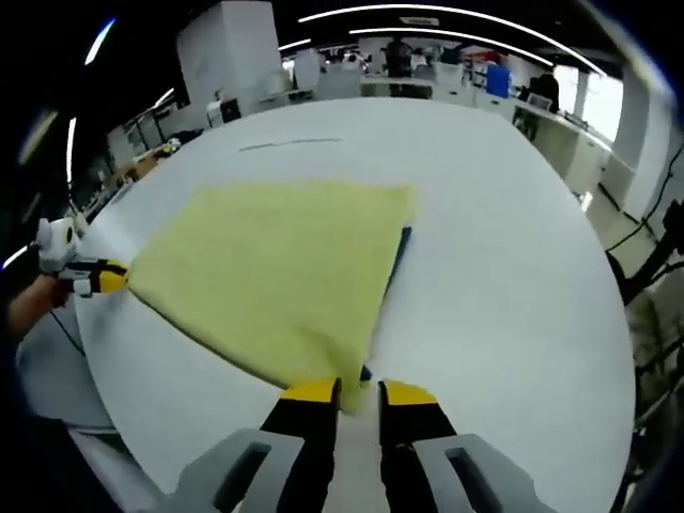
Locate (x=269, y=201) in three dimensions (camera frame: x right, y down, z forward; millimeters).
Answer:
(-105, -92, 258)

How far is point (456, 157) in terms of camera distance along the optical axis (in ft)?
0.991

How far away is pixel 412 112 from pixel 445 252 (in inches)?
22.49

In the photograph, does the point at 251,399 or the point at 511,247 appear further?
the point at 511,247

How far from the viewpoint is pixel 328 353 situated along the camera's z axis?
0.449 feet

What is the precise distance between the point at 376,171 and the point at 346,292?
19.4 centimetres

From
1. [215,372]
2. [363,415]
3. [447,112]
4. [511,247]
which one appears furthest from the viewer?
[447,112]

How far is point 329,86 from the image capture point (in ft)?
4.465

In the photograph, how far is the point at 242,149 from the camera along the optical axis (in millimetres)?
466

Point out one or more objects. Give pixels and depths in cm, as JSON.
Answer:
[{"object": "table", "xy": [502, 299], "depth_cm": 14.8}, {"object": "template", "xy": [402, 249], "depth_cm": 18.8}]

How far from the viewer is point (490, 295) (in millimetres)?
152

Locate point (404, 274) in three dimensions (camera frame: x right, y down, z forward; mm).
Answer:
(39, -1, 173)

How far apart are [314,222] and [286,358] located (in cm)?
13.5

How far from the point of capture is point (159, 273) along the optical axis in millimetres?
211

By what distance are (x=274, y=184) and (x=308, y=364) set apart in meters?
0.256

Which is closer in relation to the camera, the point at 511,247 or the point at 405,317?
the point at 405,317

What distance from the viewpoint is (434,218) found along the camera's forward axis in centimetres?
21.1

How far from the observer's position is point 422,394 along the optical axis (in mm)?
85
